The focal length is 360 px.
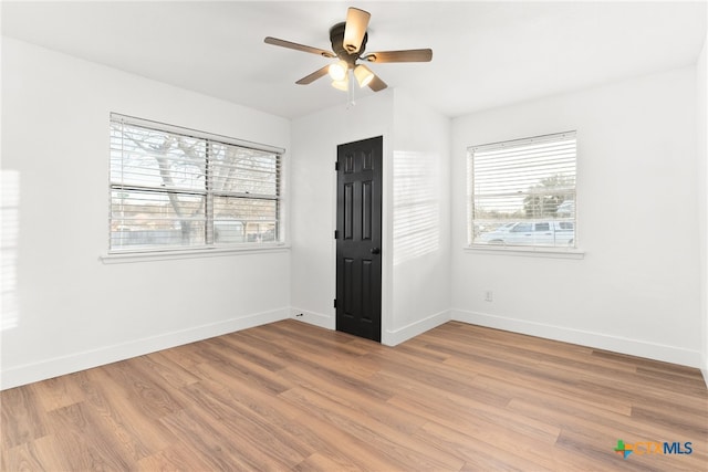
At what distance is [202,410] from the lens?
2.37 m

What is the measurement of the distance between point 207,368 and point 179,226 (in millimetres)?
1544

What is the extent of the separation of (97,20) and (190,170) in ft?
5.13

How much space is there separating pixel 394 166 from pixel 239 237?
6.68 ft

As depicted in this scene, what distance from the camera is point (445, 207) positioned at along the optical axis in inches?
178

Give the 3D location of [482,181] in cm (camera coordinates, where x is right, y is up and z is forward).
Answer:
(161, 68, 443)

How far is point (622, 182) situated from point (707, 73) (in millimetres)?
1112

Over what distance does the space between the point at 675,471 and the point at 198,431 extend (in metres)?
2.58

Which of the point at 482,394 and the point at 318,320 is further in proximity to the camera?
the point at 318,320

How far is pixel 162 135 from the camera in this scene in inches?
141

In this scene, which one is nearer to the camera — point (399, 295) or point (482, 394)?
point (482, 394)

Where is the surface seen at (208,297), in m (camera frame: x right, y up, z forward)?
(-1.60, -0.68, 3.91)

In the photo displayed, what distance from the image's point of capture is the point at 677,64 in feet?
10.1

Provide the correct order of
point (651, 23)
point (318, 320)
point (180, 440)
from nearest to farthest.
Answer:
point (180, 440)
point (651, 23)
point (318, 320)

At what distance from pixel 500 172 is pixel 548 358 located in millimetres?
2133

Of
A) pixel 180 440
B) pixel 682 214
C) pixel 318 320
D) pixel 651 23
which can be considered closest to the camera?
pixel 180 440

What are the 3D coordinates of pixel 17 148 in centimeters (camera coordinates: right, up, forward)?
(-257, 67, 271)

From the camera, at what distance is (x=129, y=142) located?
3.35 metres

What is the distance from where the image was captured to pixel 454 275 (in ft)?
15.2

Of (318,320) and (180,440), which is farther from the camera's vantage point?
(318,320)

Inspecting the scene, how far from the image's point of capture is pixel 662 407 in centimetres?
241

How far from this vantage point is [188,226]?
382 cm

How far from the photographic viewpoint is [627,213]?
11.2 feet
